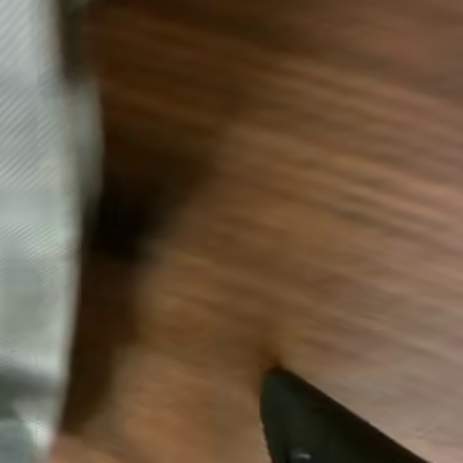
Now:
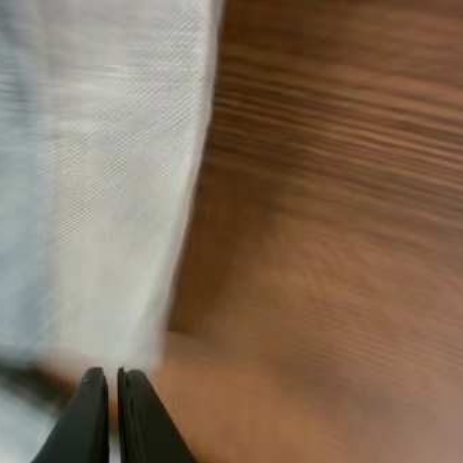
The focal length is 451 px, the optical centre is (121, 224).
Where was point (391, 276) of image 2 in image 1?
[332, 393]
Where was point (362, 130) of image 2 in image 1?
[305, 218]
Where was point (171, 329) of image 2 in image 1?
[62, 430]
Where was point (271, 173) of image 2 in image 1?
[191, 260]
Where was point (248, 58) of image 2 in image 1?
[167, 114]
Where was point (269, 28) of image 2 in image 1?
[194, 78]
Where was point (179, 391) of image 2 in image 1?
out of view
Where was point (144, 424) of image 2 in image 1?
on the gripper
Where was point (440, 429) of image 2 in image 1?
out of view
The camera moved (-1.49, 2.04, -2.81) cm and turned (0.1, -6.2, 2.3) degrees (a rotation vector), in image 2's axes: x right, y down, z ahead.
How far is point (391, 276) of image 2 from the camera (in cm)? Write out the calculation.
Same point in image 1: (332, 393)
Lens distortion: small
Without the rotation = (332, 393) rotated by (-0.1, 6.2, -2.3) degrees = (402, 394)
Disparity in y = 394 − 276 = 118 px
Pixels from centre = 394 − 224 = 170 px
Depth = (focal length × move down − pixels from centre × move ahead) / disparity = (451 × 2.04 − 170 × (-2.81)) / 118 = (920.04 − (-477.7)) / 118 = 1397.74 / 118 = 11.8 cm
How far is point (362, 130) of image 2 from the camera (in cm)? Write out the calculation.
Same point in image 1: (305, 218)
Lens distortion: small
Without the rotation = (305, 218) rotated by (-0.1, 6.2, -2.3) degrees = (364, 210)
Disparity in y = 210 − 130 = 80 px
Pixels from centre = 210 − 224 = -14 px
Depth = (focal length × move down − pixels from centre × move ahead) / disparity = (451 × 2.04 − (-14) × (-2.81)) / 80 = (920.04 − 39.34) / 80 = 880.7 / 80 = 11.0 cm
